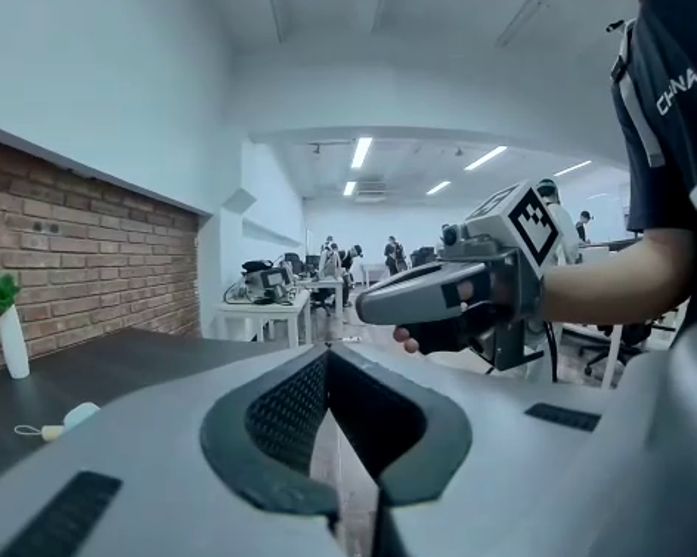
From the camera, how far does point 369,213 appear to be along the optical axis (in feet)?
15.189

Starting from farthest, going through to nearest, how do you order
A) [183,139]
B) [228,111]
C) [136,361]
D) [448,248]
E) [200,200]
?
[228,111]
[200,200]
[183,139]
[136,361]
[448,248]

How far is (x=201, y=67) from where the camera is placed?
0.917m

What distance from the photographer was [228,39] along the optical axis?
110.5 centimetres

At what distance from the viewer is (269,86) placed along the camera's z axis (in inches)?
55.80

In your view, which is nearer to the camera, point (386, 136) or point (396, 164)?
point (386, 136)

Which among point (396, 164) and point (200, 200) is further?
point (396, 164)

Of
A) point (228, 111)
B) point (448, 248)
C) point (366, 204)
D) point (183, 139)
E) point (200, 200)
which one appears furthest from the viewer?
point (366, 204)

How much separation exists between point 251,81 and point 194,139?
3.057ft

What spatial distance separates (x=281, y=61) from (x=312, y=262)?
286.9 centimetres

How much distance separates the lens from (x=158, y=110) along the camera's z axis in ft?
2.269

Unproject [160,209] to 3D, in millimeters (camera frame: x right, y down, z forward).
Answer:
(-1096, -366, 997)

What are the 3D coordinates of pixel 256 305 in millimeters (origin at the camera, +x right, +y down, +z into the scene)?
(-638, 199, 1494)

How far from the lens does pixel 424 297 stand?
6.46 inches

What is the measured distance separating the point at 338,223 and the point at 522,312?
462.0cm

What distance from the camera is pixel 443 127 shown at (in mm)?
1597

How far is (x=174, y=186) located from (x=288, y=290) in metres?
1.040

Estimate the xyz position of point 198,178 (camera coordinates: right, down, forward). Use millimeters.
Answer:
(-997, -640, 1187)

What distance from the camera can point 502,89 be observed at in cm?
157.5

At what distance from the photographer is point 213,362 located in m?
0.671

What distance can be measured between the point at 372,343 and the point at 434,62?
318.1cm

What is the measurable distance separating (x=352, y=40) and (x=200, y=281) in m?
2.572
